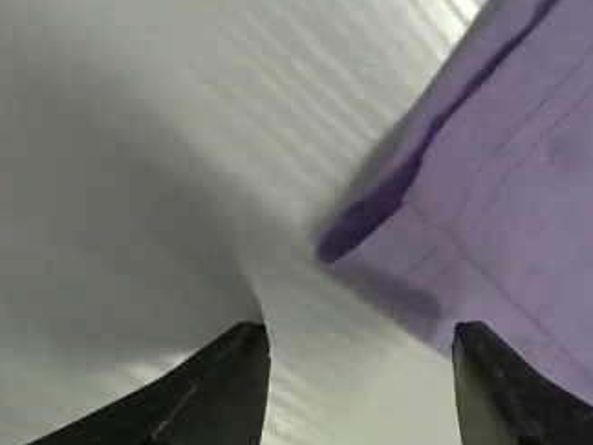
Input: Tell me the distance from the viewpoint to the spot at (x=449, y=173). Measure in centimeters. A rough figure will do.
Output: Roughly 14 cm
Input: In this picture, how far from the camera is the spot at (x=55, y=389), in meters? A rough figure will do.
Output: Roughly 0.15 m
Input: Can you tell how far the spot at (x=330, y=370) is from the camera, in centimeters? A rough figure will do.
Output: Roughly 16 cm
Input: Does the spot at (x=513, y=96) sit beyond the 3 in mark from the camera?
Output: Yep
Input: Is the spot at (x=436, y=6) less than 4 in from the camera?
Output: Nope
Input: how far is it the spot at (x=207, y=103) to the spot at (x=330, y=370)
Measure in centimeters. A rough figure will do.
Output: Roughly 6 cm
